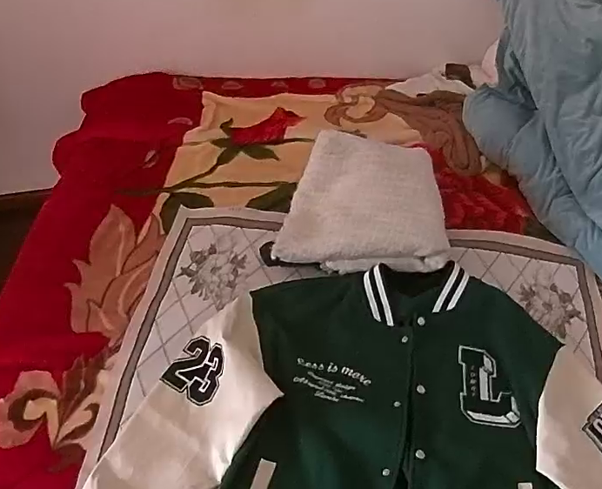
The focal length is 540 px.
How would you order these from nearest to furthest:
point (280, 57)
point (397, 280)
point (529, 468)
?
point (529, 468) < point (397, 280) < point (280, 57)

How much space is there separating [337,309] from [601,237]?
1.700 feet

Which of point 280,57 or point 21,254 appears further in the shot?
point 280,57

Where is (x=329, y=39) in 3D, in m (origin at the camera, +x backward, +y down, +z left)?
(-1.364, -0.560, -0.074)

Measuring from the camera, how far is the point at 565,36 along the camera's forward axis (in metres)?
0.961

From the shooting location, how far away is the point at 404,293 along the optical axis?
34.16 inches

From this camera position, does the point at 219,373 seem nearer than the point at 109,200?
Yes

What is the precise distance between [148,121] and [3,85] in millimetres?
623

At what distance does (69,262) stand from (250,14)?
79.8 centimetres

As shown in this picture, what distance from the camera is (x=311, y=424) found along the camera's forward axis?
27.78 inches

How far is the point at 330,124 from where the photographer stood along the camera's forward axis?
4.171ft

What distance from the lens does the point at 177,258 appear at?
966 mm

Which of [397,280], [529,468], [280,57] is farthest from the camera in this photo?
[280,57]

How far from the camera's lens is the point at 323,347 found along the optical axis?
0.802 m

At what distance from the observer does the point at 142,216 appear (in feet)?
3.478

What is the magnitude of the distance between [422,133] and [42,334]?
3.004 feet

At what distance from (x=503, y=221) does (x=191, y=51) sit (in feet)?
3.103

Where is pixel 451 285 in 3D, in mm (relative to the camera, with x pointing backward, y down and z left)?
(-852, 61, -247)

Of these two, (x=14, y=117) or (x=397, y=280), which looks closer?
(x=397, y=280)

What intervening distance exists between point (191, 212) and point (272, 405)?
473 mm

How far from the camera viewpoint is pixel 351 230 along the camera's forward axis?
2.864ft

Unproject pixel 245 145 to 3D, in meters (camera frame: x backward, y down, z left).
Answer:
(-1.219, -0.232, 0.125)

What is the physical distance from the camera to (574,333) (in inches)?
32.14
